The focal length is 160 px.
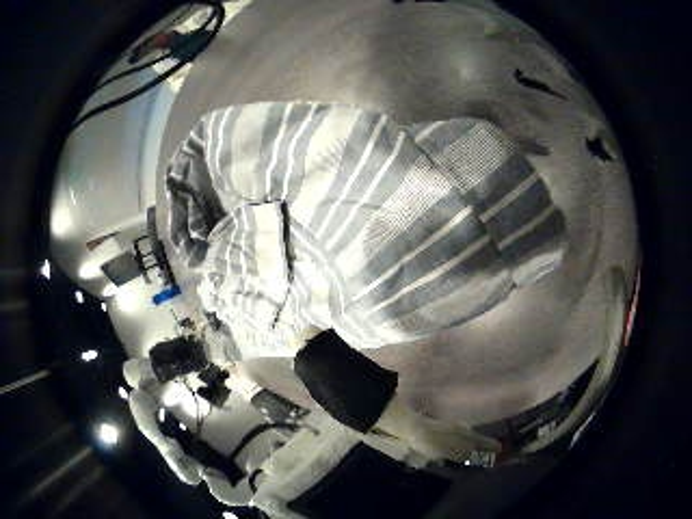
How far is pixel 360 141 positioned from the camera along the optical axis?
0.078 metres

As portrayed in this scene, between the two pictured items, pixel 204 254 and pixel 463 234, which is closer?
pixel 463 234

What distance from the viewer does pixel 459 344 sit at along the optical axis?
119 mm

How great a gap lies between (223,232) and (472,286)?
18.6 cm

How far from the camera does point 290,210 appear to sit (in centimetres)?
13.0

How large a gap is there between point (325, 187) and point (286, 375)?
1.382ft

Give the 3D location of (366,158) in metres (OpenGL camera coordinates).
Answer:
(0.015, 0.054, -0.083)

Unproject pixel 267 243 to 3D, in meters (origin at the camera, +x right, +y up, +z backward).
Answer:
(-0.059, 0.010, -0.125)

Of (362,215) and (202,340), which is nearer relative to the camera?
(362,215)

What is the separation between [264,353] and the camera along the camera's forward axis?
10.65 inches

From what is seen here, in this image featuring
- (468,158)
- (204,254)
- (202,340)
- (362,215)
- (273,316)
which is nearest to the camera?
(468,158)

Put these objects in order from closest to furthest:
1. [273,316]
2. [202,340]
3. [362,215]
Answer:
[362,215], [273,316], [202,340]

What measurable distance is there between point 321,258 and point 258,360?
44.7cm

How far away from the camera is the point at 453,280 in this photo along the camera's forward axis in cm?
6.7

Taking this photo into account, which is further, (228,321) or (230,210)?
(228,321)

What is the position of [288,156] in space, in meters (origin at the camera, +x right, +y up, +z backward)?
(-0.035, 0.067, -0.097)

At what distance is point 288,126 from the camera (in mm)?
84

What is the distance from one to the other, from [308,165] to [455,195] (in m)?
0.089

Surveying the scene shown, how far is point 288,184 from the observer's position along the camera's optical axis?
11.5cm

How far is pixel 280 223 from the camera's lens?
0.126 meters

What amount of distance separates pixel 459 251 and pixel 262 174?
0.134 meters

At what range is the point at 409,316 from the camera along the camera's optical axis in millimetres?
87

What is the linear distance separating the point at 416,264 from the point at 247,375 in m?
0.920
